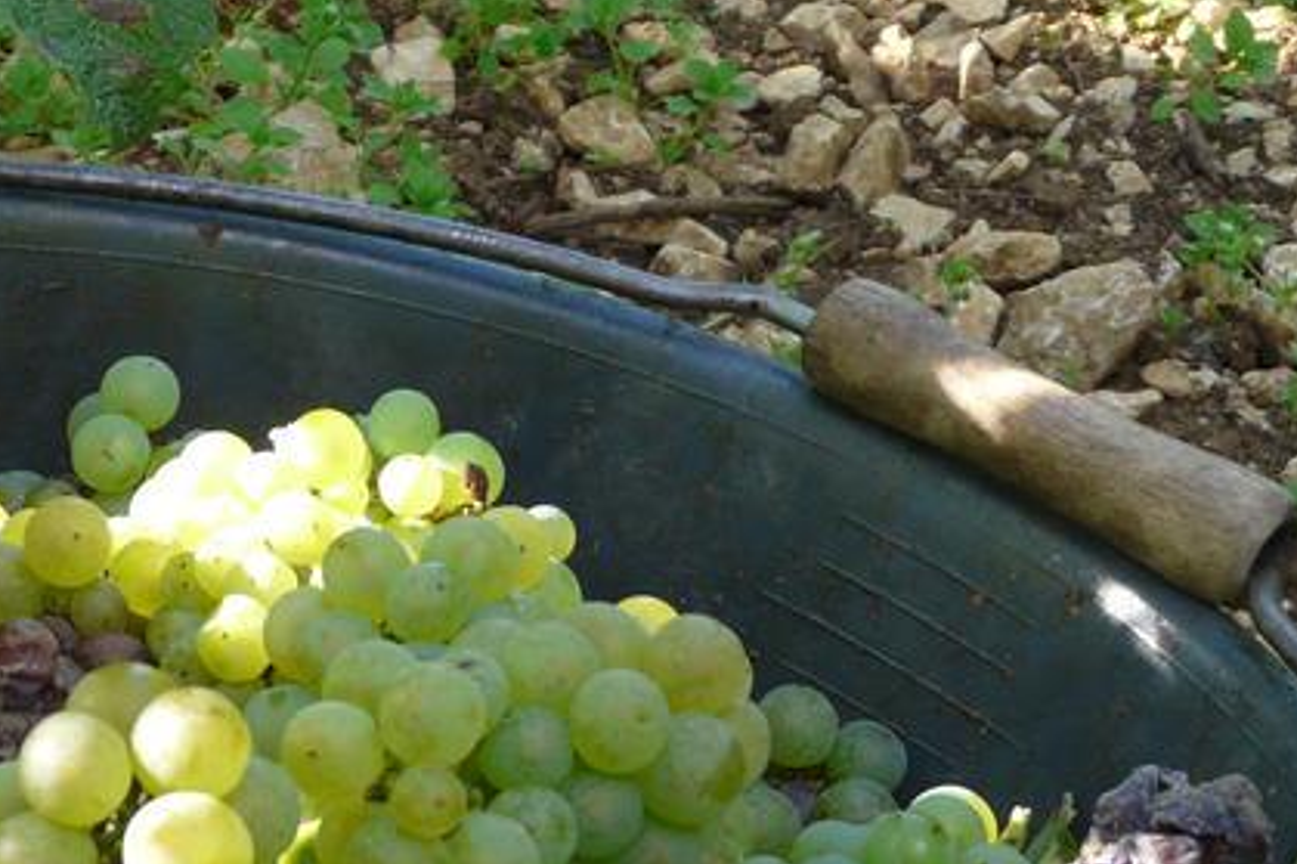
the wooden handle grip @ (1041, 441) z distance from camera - 0.683 meters.
